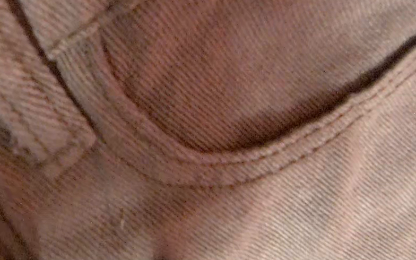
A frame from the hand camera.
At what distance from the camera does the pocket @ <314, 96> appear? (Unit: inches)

4.6 inches

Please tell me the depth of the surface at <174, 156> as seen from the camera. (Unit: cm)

9.8 centimetres

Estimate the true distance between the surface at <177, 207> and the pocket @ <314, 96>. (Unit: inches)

2.0 inches

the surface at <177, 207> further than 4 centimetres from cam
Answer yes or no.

yes

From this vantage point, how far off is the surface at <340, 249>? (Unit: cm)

14.5 centimetres

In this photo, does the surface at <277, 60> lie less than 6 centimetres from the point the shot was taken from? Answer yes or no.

no

